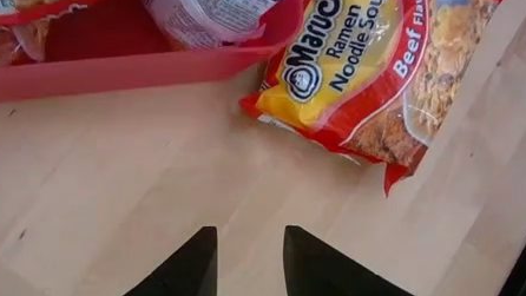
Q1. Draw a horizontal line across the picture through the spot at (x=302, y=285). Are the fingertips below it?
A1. No.

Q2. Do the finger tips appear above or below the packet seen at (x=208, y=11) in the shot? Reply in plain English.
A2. In the shot, the finger tips are below the packet seen at (x=208, y=11).

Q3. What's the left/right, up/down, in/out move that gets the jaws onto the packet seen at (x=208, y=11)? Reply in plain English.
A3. 13 mm to the left, 65 mm up and 81 mm forward to get there.

